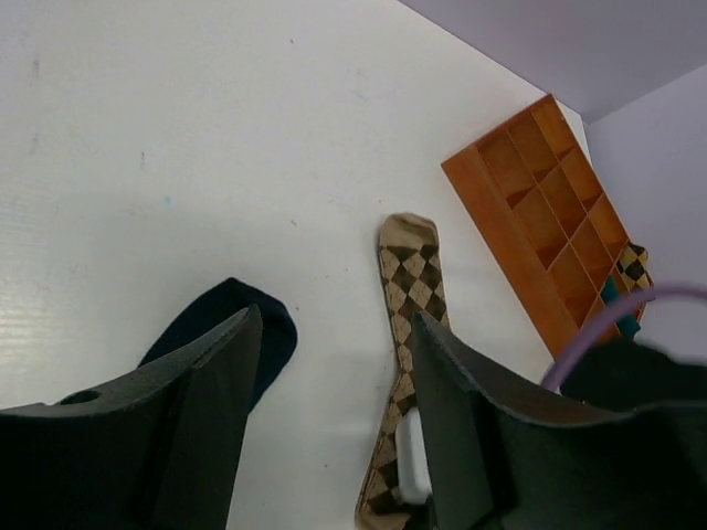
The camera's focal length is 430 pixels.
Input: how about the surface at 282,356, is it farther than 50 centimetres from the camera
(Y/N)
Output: N
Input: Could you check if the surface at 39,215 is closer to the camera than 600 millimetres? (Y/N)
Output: Y
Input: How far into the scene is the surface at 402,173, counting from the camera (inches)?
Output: 18.6 inches
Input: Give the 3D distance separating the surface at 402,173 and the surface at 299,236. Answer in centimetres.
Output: 15.8 centimetres
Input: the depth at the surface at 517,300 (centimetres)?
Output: 53.8 centimetres
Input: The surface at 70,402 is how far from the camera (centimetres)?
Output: 7.2 centimetres
